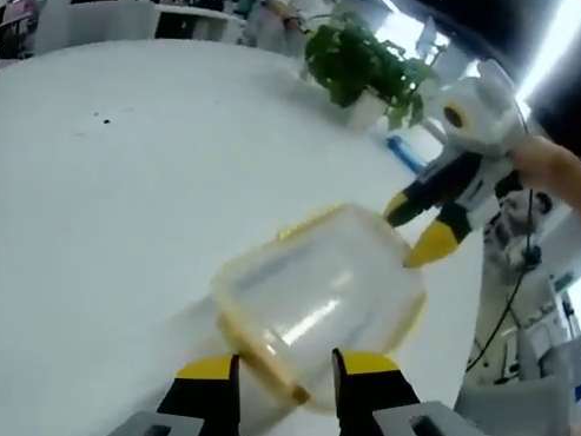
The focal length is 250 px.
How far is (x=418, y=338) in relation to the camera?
254mm

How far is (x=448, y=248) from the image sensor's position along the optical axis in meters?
0.175

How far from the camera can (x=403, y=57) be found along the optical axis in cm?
49.3

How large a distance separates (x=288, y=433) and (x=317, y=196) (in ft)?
0.930

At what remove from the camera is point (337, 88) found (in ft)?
1.833

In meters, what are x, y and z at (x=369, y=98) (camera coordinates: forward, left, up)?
(0.540, -0.192, 0.293)

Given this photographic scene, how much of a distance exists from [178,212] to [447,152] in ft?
0.935

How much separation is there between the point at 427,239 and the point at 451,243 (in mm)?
22

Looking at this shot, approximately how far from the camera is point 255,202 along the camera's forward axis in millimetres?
281

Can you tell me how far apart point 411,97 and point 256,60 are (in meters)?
0.549

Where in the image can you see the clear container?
(315, 292)

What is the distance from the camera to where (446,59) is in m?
3.029

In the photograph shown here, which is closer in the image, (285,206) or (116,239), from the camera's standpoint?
(116,239)

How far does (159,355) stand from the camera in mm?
139

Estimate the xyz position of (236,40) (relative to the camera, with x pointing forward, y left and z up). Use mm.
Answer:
(2289, 597, 2041)

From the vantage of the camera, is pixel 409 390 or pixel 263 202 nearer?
pixel 409 390

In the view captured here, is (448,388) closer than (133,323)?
No

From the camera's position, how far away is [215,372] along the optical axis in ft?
0.280
